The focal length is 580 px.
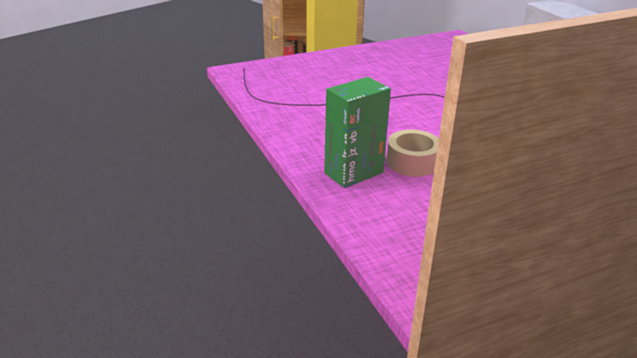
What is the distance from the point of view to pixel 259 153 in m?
2.885

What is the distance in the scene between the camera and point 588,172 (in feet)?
2.348

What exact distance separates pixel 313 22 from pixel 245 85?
1248 mm

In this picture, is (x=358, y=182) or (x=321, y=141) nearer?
(x=358, y=182)

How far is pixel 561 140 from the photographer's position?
2.172 feet

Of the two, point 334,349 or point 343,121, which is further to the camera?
point 334,349

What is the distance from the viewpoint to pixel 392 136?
3.866ft

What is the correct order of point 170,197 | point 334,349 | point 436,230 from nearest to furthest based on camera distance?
1. point 436,230
2. point 334,349
3. point 170,197

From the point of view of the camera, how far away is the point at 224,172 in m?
2.732

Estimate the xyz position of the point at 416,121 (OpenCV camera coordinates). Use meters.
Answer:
(0.228, -0.134, 1.342)

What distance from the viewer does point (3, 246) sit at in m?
2.263

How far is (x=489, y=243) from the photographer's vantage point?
0.705 meters

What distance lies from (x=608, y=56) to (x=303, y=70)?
1.037 metres

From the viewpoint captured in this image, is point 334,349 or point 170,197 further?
point 170,197

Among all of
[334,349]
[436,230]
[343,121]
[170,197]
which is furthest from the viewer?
[170,197]

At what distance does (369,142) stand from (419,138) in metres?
0.159

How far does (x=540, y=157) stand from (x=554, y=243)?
163 mm

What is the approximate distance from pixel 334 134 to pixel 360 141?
5.0cm

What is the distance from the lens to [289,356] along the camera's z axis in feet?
6.010

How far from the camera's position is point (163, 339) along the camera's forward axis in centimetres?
188.1

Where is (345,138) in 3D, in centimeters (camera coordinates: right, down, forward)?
(4.9, -7.4, 104.5)

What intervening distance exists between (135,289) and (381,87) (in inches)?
54.82

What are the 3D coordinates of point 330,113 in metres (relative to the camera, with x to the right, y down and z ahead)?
(0.023, -0.120, 1.060)
